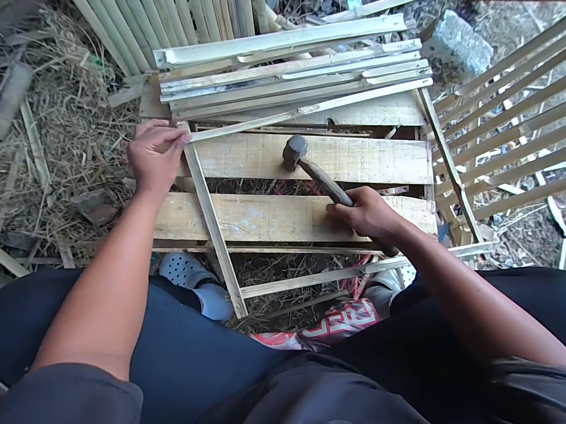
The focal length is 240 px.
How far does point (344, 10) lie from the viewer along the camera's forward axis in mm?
830

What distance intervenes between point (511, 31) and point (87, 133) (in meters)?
1.528

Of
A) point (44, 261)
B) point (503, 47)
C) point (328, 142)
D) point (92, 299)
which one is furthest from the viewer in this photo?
point (503, 47)

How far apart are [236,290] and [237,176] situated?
0.711 ft

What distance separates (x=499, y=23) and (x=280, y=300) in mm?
1274

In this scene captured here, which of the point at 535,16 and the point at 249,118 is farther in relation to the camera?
the point at 535,16

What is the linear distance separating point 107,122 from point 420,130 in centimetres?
89.9

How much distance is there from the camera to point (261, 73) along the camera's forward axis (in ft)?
1.550

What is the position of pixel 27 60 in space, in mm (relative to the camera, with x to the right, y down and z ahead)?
(-767, -455, 729)

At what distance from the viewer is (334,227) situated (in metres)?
0.465

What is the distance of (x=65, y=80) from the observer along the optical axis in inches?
28.78

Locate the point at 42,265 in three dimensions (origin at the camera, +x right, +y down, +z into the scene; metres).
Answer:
(-0.751, 0.166, 0.759)

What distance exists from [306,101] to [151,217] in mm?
364

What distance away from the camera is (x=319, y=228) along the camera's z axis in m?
0.472

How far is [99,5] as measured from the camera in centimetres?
62.4

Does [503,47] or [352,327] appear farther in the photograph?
[503,47]

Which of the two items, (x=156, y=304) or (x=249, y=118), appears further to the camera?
(x=249, y=118)

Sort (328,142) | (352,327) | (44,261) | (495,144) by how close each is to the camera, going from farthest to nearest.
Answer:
1. (44,261)
2. (495,144)
3. (352,327)
4. (328,142)

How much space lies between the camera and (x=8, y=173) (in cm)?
73.0

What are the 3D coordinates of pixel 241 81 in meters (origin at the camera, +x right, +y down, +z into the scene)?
(-0.080, -0.253, 0.472)

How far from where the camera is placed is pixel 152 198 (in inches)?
15.87

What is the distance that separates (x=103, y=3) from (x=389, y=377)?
1.090m

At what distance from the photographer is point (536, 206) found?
34.25 inches
